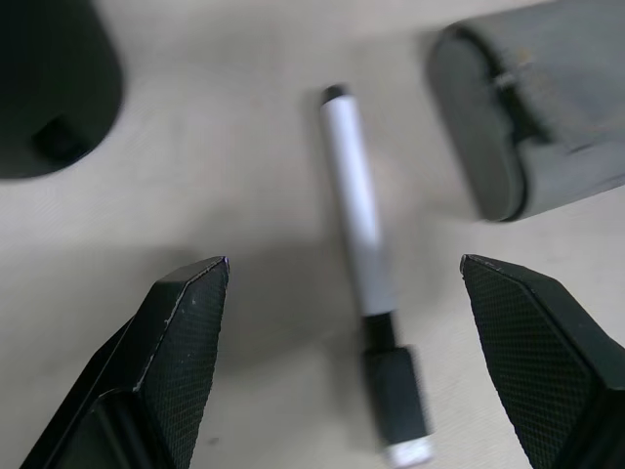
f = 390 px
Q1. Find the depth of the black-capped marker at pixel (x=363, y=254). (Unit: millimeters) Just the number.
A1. 112

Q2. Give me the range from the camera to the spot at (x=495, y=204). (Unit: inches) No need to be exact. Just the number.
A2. 5

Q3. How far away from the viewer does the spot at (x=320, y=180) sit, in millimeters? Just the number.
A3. 119

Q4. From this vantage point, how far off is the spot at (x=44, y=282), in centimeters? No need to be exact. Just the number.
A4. 10

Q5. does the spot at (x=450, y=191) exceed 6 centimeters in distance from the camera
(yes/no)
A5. Yes.

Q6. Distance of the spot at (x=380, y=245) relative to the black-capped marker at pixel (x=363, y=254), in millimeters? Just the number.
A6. 6

